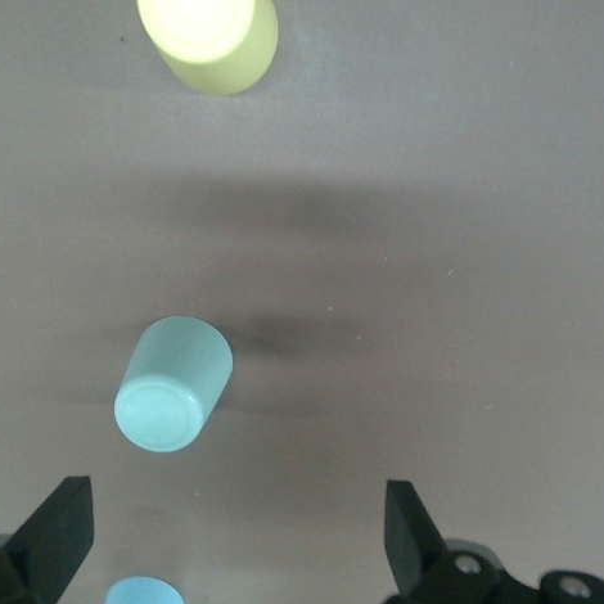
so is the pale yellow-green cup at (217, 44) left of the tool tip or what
yes

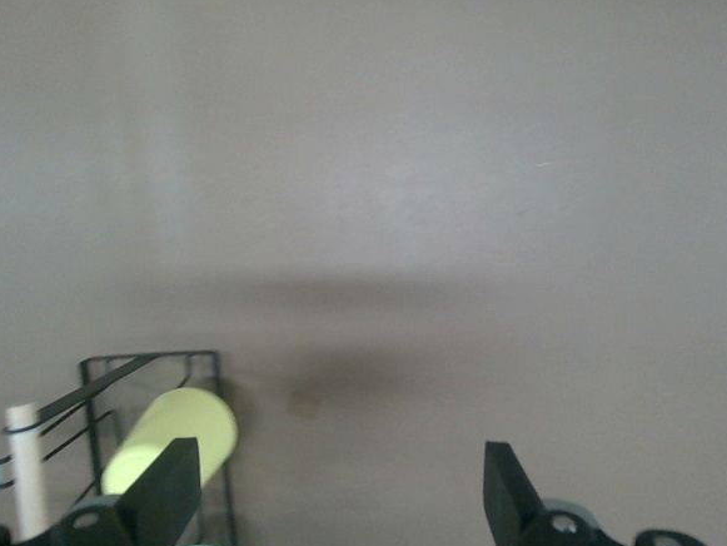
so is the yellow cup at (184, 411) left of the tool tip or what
yes

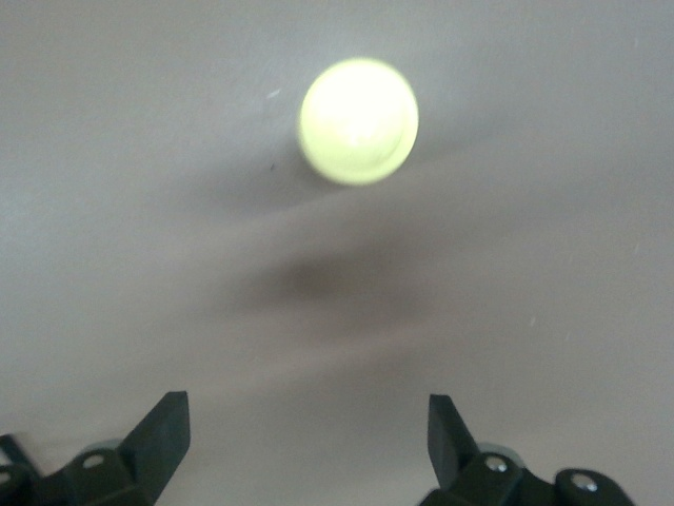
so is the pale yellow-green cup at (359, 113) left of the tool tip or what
no

